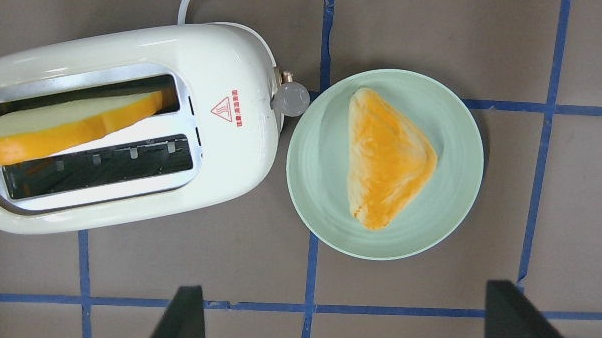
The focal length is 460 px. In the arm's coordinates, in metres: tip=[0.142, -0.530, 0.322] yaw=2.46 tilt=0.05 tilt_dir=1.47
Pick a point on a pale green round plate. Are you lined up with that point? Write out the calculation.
Pale green round plate: pixel (319, 145)
Spot straight below the gripper: (311, 141)
Offset right in the image ≈ 0.008 m
Offset up in the image ≈ -0.005 m
Image right, in the arm's axes = (cos(yaw), sin(yaw)) = (cos(2.46), sin(2.46)) = (-0.777, 0.630)
Image up, in the arm's axes = (-sin(yaw), cos(yaw)) = (-0.630, -0.777)
Move = offset right × image right + offset up × image up = 0.008 × (-0.777, 0.630) + (-0.005) × (-0.630, -0.777) = (-0.003, 0.009) m
New position = tip + move = (0.142, -0.530) + (-0.003, 0.009) = (0.139, -0.521) m
Distance to move = √((-0.003)² + 0.009²) = 0.009 m
Lined up (within 0.02 m)? 0.009 < 0.02, so yes
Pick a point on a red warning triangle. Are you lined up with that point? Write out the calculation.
Red warning triangle: pixel (221, 110)
Spot straight below the gripper: (311, 141)
Offset right in the image ≈ -0.065 m
Offset up in the image ≈ 0.049 m
Image right, in the arm's axes = (cos(yaw), sin(yaw)) = (cos(2.46), sin(2.46)) = (-0.777, 0.630)
Image up, in the arm's axes = (-sin(yaw), cos(yaw)) = (-0.630, -0.777)
Move = offset right × image right + offset up × image up = -0.065 × (-0.777, 0.630) + 0.049 × (-0.630, -0.777) = (0.020, -0.079) m
New position = tip + move = (0.142, -0.530) + (0.020, -0.079) = (0.162, -0.609) m
Distance to move = √(0.020² + (-0.079)²) = 0.081 m
Lined up (within 0.02 m)? 0.081 ≥ 0.02, so no
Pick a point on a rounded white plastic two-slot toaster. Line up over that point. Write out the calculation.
Rounded white plastic two-slot toaster: pixel (201, 152)
Spot straight below the gripper: (311, 141)
Offset right in the image ≈ -0.081 m
Offset up in the image ≈ 0.019 m (measured in the arm's xy plane; from this camera angle, the point appears below the landing spot)
Image right, in the arm's axes = (cos(yaw), sin(yaw)) = (cos(2.46), sin(2.46)) = (-0.777, 0.630)
Image up, in the arm's axes = (-sin(yaw), cos(yaw)) = (-0.630, -0.777)
Move = offset right × image right + offset up × image up = -0.081 × (-0.777, 0.630) + 0.019 × (-0.630, -0.777) = (0.051, -0.066) m
New position = tip + move = (0.142, -0.530) + (0.051, -0.066) = (0.193, -0.596) m
Distance to move = √(0.051² + (-0.066)²) = 0.083 m
Lined up before the move (within 0.02 m)? 0.083 ≥ 0.02, so no
